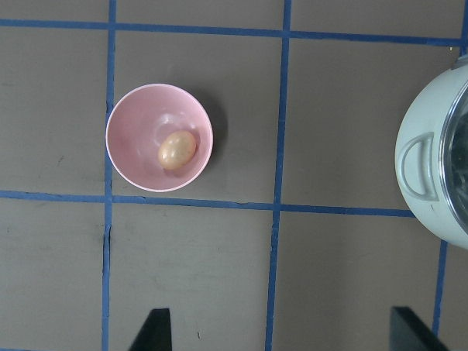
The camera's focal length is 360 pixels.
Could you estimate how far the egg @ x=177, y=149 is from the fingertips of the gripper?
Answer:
342 millimetres
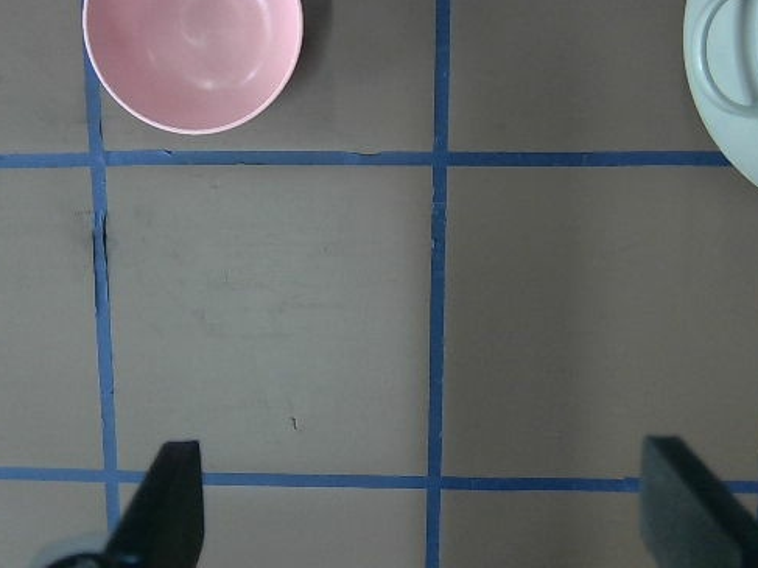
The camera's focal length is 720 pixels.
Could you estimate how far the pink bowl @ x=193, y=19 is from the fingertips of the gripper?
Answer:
386 millimetres
